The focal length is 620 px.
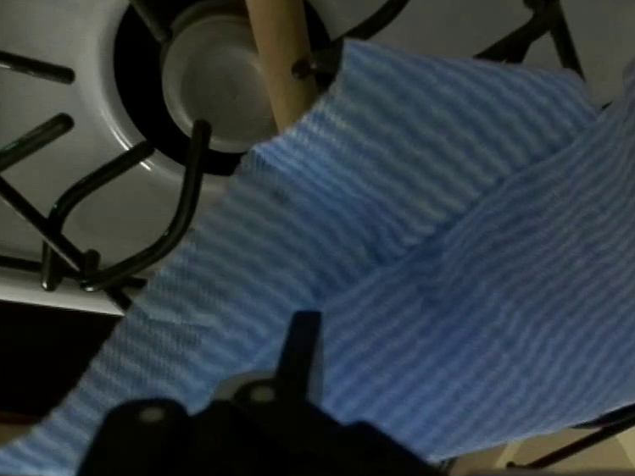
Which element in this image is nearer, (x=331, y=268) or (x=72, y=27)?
(x=331, y=268)

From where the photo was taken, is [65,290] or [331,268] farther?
[65,290]

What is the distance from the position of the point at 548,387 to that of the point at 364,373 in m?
0.055

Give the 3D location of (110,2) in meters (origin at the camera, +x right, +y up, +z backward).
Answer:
(-0.085, 0.097, -0.271)

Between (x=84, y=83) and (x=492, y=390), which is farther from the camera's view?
(x=84, y=83)

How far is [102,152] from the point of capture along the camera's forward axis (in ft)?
1.011

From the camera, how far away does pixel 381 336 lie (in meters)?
0.166

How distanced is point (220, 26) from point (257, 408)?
8.16 inches

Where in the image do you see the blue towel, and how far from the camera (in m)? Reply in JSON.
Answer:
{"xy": [501, 298], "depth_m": 0.172}

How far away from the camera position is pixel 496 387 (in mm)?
171

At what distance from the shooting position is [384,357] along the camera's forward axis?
167 millimetres

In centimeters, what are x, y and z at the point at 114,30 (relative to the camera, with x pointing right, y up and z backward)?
(-8.6, 8.8, -27.8)

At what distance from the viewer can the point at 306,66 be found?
26.6cm

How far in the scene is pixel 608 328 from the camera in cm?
17.6

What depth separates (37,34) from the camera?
277mm

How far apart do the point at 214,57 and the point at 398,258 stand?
0.157 meters

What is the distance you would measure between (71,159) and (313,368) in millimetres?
219

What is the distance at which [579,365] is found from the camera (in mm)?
174

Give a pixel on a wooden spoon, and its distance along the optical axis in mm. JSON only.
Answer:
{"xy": [278, 39], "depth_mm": 268}
